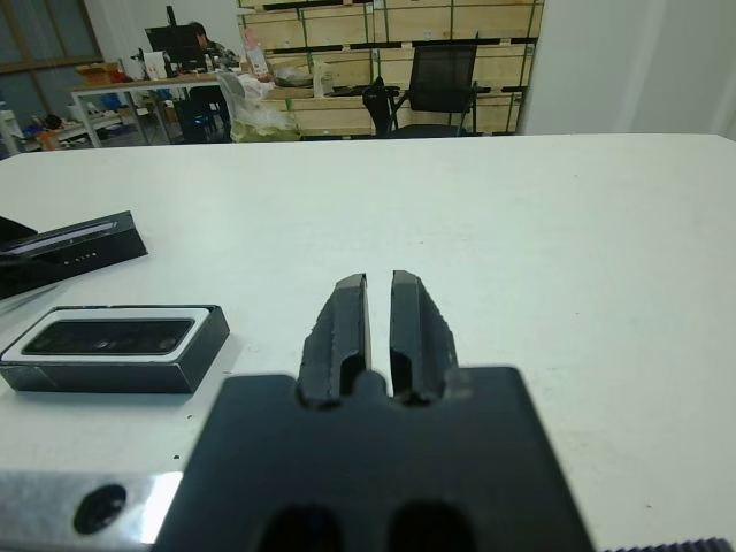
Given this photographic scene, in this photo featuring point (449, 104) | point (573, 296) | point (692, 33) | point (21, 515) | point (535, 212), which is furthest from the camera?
point (449, 104)

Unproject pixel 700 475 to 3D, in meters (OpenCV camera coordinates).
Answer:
(0.128, 0.072, 0.132)

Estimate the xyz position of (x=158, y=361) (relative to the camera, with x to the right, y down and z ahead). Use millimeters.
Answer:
(-108, 32, 165)

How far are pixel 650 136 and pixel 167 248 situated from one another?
75.6 centimetres

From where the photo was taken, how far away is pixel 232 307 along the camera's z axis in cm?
23.6

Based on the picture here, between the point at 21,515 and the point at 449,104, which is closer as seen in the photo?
the point at 21,515

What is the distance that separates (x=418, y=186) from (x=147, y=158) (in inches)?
19.74

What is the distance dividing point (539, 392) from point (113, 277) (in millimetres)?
319

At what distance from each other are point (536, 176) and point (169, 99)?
4142mm

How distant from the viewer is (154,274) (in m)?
0.276

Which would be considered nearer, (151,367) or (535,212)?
(151,367)

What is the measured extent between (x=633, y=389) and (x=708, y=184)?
38.6 centimetres

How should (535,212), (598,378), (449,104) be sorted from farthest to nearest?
(449,104) > (535,212) > (598,378)

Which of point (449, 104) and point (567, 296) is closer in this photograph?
point (567, 296)

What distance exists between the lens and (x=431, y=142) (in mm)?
608

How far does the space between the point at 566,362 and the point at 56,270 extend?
0.374 m

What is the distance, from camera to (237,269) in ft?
0.910

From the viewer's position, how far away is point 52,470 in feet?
0.468

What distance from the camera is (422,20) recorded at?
2.492 metres

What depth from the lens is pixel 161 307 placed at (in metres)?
0.202

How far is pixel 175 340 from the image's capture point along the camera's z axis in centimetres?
17.7

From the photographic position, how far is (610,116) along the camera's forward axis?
1894mm

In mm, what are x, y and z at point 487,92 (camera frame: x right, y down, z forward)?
(844, -1598, 2685)
